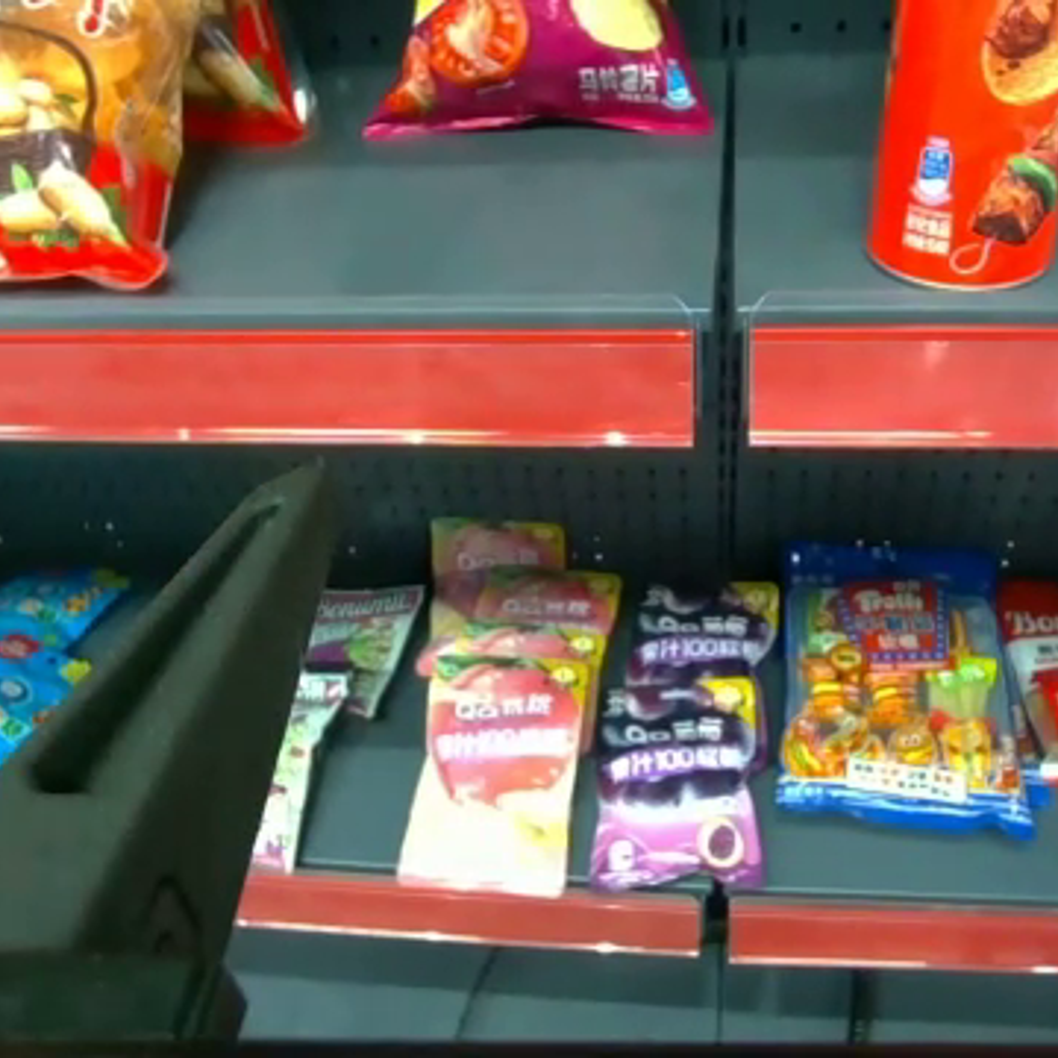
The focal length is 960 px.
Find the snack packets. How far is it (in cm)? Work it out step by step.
Pixel: (674, 736)
Opposite edges: (599, 732), (766, 742)
Size in the image = sqrt((766 - 599)^2 + (742 - 732)^2) = 167 px
Real size: about 11.8 cm
Depth = focal length * real size / size in the image = 960 * 11.8 / 167 = 67.8 cm
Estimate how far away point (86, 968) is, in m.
0.064
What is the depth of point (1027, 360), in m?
0.304
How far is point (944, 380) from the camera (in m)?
0.309
